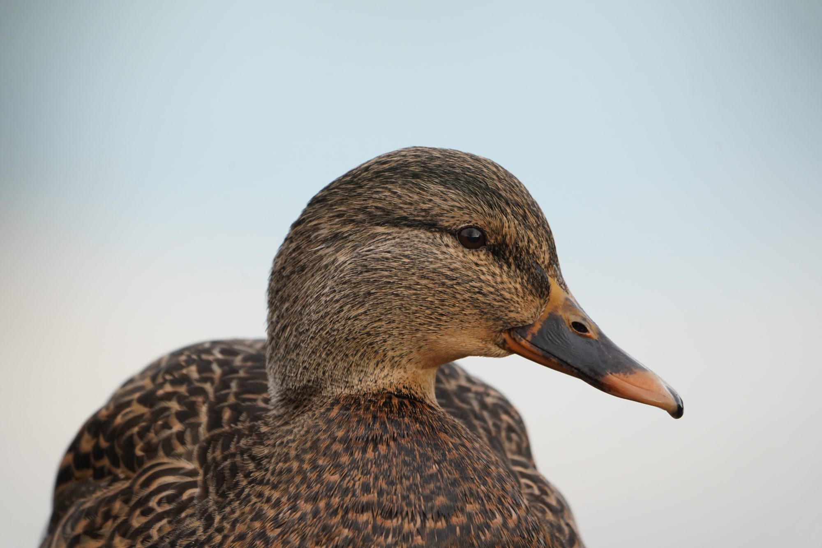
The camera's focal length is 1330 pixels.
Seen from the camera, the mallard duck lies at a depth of 36cm.
